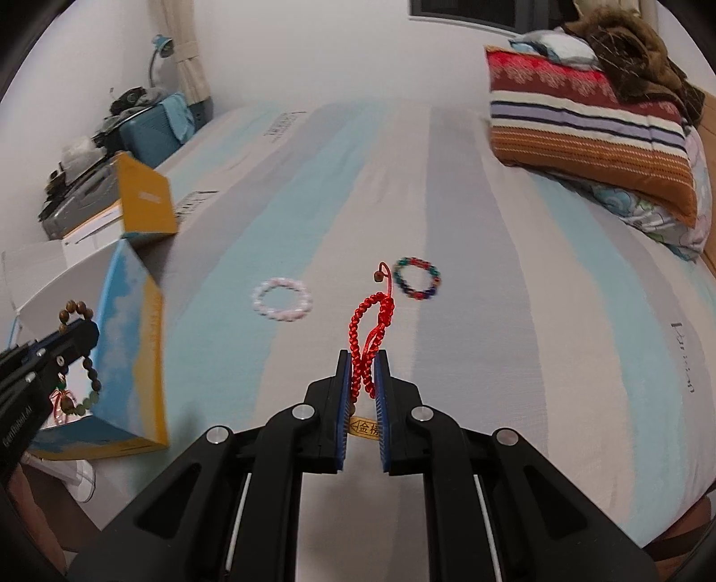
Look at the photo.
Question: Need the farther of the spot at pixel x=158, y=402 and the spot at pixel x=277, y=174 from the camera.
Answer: The spot at pixel x=277, y=174 is further away.

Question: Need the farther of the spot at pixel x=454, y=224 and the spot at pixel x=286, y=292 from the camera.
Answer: The spot at pixel x=454, y=224 is further away.

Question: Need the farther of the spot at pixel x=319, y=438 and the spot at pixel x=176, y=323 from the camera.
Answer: The spot at pixel x=176, y=323 is further away.

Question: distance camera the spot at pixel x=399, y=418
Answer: Maybe 7.5 cm.

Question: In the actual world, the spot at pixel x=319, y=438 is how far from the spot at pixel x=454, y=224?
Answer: The distance is about 42.8 cm.

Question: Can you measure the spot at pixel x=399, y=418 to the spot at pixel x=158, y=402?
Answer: Best guess: 29.8 cm.

